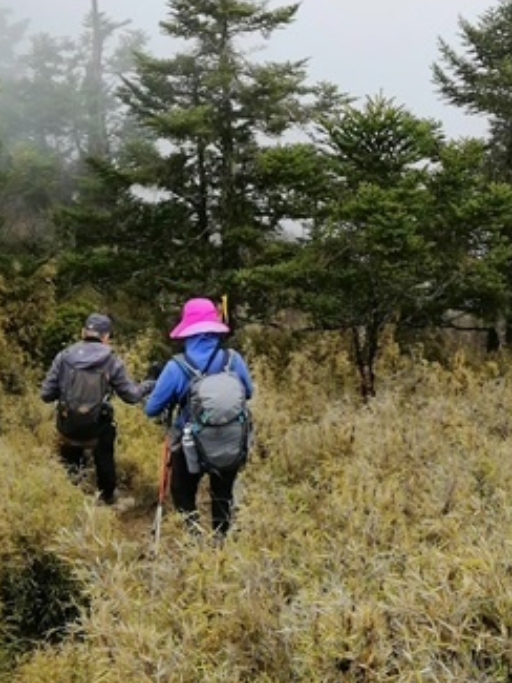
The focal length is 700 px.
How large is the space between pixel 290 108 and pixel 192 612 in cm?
1436

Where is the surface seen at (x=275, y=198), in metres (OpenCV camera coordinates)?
(0.47, -3.39, 16.28)

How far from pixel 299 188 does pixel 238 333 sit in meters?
3.87

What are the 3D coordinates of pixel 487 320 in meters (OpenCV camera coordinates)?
(5.72, -0.52, 16.93)

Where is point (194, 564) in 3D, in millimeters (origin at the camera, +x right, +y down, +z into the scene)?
(-314, 1160, 4029)

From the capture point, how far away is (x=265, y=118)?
16143 millimetres

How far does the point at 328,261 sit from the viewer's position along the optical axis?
12.9m

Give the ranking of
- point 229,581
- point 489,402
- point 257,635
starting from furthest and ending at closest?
point 489,402 > point 229,581 > point 257,635

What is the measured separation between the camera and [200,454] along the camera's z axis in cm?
578

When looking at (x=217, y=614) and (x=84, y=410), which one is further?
(x=84, y=410)

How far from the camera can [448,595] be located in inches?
122

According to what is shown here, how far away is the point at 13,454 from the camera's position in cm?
772

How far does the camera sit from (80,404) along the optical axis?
7.36 m

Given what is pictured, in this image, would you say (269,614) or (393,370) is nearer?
(269,614)

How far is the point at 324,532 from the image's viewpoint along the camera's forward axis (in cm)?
484

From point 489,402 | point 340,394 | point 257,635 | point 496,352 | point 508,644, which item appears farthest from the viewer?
point 496,352

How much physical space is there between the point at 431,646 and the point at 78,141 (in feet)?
134

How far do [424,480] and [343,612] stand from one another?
2.60 m

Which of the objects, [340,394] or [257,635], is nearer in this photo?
[257,635]

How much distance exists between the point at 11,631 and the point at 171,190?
43.3ft

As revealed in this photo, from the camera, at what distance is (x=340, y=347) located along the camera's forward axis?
51.5 feet

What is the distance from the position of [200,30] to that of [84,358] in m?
11.7

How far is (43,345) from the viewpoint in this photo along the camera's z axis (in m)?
14.9
